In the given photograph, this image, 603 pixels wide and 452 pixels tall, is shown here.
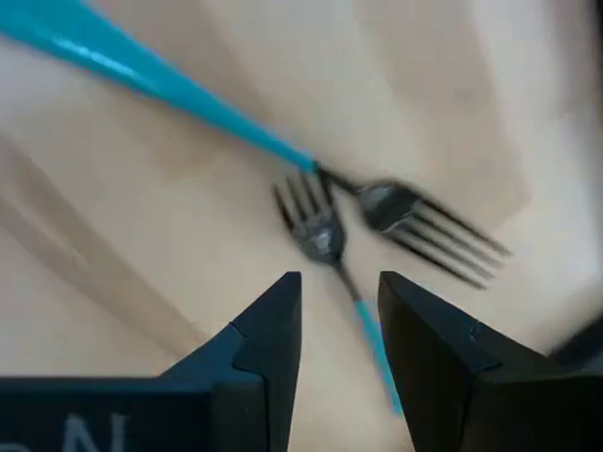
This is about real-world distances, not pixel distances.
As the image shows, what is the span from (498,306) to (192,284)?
16.4 cm

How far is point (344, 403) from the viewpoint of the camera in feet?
0.714

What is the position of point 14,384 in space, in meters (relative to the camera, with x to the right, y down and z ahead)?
(-0.024, 0.013, 0.035)

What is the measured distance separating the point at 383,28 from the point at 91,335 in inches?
6.40

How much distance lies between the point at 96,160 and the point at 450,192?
0.145m

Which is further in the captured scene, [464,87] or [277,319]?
[464,87]

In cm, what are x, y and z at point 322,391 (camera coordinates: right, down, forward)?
(1.1, 8.4, 20.9)

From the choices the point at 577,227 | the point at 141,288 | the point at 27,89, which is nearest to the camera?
the point at 27,89

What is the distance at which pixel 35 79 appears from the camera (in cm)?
12.6

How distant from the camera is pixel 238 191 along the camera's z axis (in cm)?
15.7

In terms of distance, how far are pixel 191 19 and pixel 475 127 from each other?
0.122 m

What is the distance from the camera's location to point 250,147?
15.2 cm

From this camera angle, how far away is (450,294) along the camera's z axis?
0.685 feet

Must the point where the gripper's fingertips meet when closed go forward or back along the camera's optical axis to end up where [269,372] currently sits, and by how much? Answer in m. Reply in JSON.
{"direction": "back", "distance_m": 0.050}

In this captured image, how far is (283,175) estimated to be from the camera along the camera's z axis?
159mm

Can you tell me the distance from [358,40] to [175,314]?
0.129 m

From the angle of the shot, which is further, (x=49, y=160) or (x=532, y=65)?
(x=532, y=65)

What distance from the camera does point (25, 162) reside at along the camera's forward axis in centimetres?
13.3

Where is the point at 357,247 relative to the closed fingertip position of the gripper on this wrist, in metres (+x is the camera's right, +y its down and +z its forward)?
(0.012, -0.008, 0.073)

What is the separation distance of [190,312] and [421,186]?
112 millimetres

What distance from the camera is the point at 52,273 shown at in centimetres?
14.9

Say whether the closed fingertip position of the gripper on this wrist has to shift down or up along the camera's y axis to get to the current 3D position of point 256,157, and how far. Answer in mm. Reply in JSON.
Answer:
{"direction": "up", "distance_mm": 43}

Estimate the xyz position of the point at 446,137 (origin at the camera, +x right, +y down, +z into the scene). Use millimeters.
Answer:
(62, -38, 173)

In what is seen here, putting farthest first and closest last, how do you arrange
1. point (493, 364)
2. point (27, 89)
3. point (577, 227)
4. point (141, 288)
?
point (577, 227) → point (141, 288) → point (27, 89) → point (493, 364)

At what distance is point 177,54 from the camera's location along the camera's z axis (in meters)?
0.134

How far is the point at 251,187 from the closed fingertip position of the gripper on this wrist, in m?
0.067

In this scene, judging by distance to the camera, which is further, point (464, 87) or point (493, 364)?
point (464, 87)
